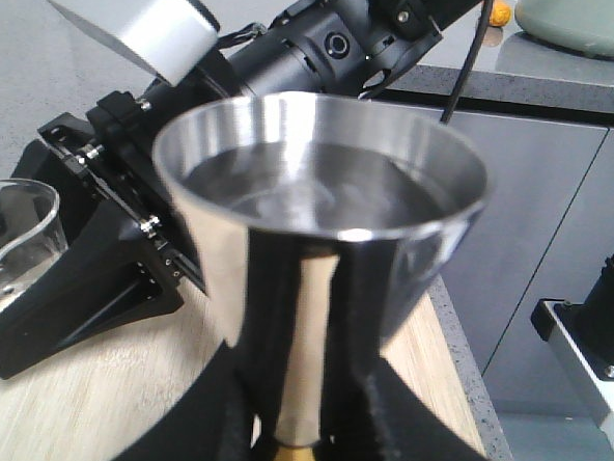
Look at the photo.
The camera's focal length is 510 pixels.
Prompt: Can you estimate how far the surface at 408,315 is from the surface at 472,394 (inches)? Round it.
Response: 8

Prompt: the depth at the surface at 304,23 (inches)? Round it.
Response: 10

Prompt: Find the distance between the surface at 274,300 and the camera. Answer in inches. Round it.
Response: 3

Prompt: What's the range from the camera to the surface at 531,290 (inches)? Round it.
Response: 39

